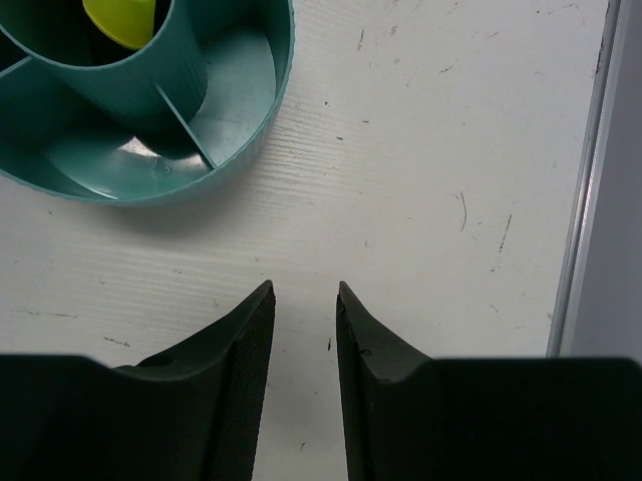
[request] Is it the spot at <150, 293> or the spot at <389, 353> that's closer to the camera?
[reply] The spot at <389, 353>
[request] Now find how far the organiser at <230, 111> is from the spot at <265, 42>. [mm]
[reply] 45 mm
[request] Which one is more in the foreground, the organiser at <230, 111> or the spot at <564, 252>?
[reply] The organiser at <230, 111>
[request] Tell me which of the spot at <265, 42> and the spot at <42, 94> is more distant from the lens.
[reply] The spot at <265, 42>
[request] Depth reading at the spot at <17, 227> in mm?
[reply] 234 mm
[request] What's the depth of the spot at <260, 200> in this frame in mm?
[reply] 259 mm
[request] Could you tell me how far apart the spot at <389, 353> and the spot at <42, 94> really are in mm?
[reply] 187 mm
